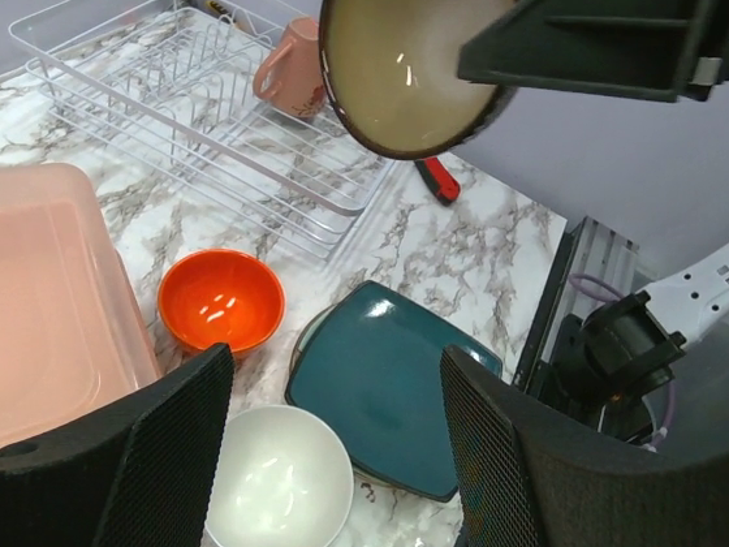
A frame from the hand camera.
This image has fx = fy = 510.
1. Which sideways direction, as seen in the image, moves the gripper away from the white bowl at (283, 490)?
right
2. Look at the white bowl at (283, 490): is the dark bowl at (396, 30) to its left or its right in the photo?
right
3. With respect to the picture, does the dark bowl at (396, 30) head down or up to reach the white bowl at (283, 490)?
down
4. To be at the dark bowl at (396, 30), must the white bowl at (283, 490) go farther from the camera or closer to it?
closer
